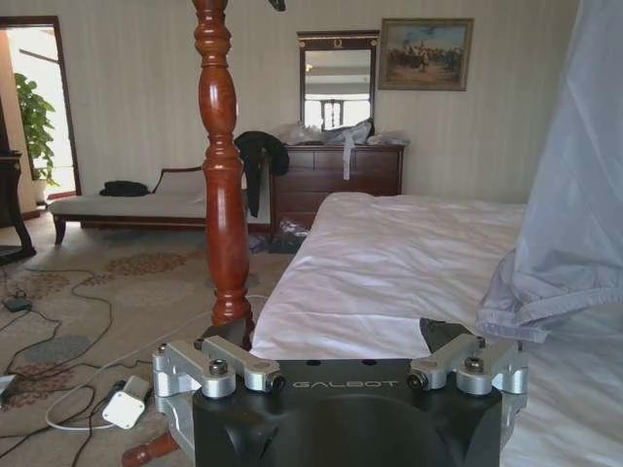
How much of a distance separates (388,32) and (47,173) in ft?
15.78

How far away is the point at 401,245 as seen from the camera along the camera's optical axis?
919 mm

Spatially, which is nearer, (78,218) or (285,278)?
(285,278)

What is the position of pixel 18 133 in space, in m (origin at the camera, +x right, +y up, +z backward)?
(-3.476, 1.232, -4.464)

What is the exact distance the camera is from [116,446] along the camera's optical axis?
113.0 cm

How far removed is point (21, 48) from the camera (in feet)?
13.33

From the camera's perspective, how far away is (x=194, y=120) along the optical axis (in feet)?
12.66

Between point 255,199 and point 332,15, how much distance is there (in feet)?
6.27

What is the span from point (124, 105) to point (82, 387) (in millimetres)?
3315

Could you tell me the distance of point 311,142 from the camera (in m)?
3.38

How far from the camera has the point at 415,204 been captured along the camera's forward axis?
5.418ft

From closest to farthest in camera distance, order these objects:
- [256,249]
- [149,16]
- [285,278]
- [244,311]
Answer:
[285,278], [244,311], [256,249], [149,16]

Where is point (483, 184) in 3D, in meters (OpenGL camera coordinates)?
(1.668, 0.533, -3.757)

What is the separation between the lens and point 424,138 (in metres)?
3.71

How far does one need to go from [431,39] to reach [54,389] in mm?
3766

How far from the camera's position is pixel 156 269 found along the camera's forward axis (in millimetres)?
2764

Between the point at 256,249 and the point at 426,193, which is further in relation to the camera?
the point at 426,193

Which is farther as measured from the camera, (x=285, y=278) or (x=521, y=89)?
(x=521, y=89)

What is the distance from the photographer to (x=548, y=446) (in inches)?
12.81

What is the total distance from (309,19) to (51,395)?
3.52m

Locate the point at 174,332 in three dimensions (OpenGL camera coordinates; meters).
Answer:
(-0.671, -0.454, -1.847)

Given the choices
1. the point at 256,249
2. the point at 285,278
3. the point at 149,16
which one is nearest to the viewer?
the point at 285,278

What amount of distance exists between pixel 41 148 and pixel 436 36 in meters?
5.07
